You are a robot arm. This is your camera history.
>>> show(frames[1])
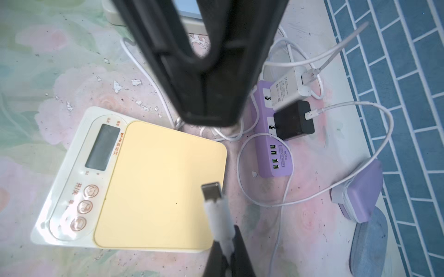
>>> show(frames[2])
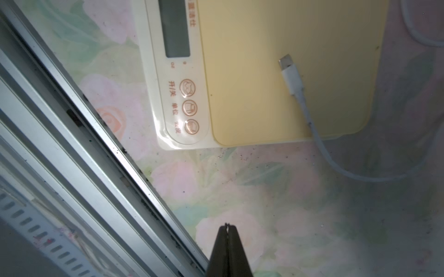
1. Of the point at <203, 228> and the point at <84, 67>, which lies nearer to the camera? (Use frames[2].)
Should be the point at <84, 67>.
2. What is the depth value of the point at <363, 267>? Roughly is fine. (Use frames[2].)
The depth is 0.22 metres.
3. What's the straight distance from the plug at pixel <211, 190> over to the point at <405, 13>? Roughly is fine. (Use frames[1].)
It comes to 0.61 metres.
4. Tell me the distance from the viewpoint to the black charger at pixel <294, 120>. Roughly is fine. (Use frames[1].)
Roughly 0.24 metres.
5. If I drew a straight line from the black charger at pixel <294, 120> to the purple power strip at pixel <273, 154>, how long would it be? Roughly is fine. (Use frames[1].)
Estimated: 0.06 metres.
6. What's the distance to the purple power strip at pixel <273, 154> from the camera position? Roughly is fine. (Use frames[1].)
Somewhere near 0.27 metres.
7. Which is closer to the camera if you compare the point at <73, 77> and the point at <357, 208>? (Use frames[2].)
The point at <73, 77> is nearer.
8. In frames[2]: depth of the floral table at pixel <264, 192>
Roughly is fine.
Roughly 0.18 metres.
